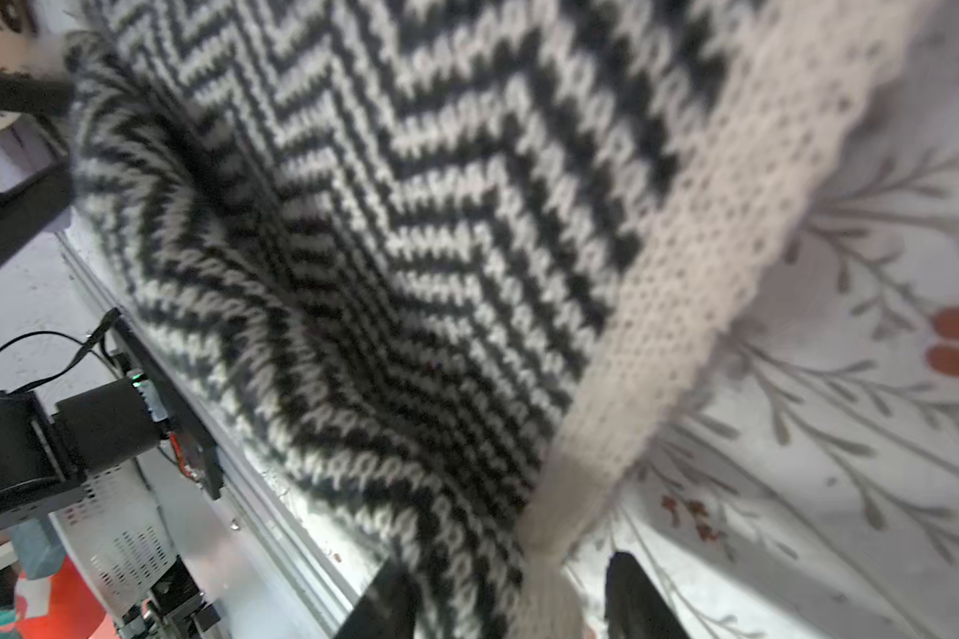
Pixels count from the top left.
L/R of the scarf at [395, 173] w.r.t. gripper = left
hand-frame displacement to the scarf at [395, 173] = 22 mm left, 74 mm up and 23 mm forward
